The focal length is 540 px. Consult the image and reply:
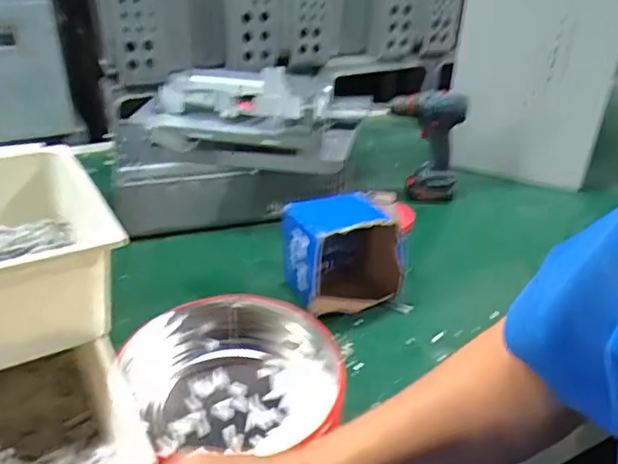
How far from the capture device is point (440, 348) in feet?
2.283

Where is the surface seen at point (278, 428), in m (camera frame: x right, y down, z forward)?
(-0.032, 0.208, 0.565)

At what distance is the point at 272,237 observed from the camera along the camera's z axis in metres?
0.891

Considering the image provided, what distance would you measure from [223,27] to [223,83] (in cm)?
32.3

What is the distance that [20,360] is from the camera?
1.585 ft

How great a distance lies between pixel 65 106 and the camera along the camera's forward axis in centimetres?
116.4

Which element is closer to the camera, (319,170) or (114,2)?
(319,170)

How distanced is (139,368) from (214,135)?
0.375 metres

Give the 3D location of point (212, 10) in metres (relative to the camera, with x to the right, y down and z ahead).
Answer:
(-0.221, -0.509, 1.230)

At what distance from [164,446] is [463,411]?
35.6cm

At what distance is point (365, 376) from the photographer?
2.122ft

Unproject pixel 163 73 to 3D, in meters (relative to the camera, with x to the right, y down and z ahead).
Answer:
(-0.320, -0.348, 1.178)

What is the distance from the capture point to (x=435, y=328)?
2.393 ft

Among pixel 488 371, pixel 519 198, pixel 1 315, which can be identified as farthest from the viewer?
pixel 519 198

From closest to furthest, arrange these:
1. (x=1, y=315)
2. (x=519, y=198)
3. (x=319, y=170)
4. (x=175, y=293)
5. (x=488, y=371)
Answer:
(x=488, y=371)
(x=1, y=315)
(x=175, y=293)
(x=319, y=170)
(x=519, y=198)

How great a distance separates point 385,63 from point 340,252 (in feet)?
2.866

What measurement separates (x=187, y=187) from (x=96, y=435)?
42.8 centimetres

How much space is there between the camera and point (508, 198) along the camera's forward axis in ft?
3.619

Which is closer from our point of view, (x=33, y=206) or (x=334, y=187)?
(x=33, y=206)

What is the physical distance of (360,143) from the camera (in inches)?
50.51

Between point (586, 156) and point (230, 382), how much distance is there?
6.281ft

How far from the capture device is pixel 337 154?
42.51 inches
